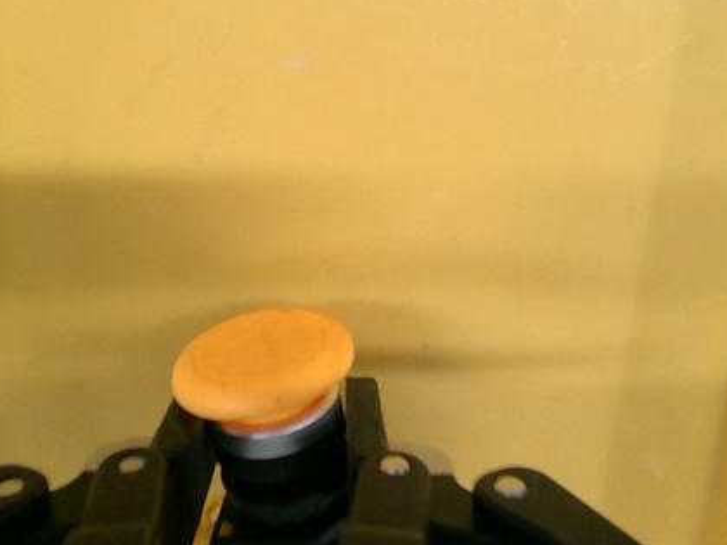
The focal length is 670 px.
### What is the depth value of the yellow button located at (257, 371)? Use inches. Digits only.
5.5

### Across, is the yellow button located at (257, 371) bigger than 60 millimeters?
No

